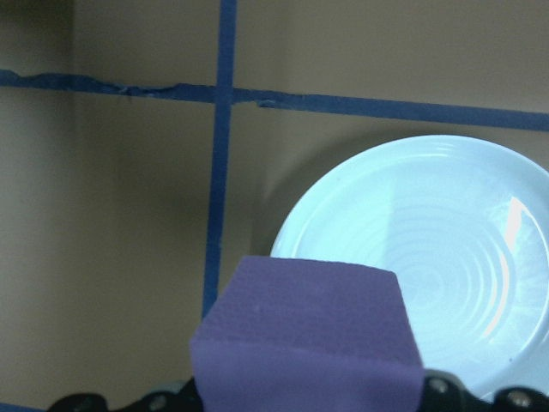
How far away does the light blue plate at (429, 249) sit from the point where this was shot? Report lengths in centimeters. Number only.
24.4
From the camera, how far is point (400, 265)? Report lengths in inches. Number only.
9.7
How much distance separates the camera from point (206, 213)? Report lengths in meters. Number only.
0.257
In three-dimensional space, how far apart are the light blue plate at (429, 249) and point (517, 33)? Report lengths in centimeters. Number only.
13.3
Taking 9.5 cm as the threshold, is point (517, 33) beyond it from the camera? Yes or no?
Yes
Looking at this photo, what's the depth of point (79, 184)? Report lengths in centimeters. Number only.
25.9
